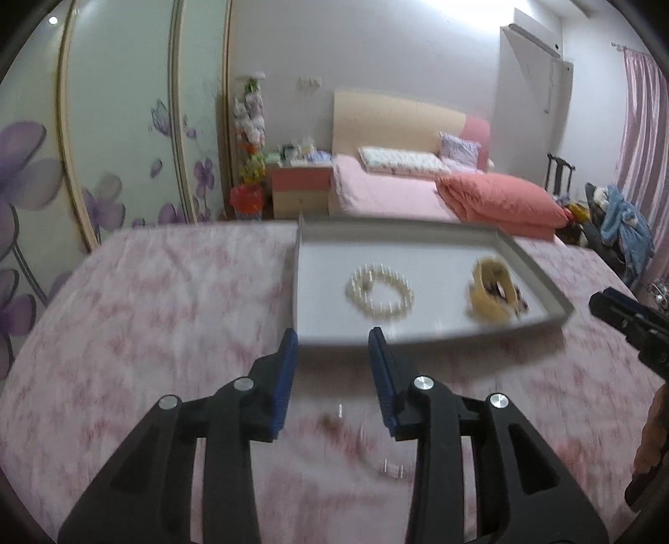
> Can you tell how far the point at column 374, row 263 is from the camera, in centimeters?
31.0 cm
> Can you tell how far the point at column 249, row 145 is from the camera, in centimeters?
173.6 cm
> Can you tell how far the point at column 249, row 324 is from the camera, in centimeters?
22.3 cm
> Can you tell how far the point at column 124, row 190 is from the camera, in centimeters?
73.9 cm
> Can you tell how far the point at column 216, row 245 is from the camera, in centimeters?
32.8 cm
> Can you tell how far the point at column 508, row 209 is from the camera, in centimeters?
101.5 cm
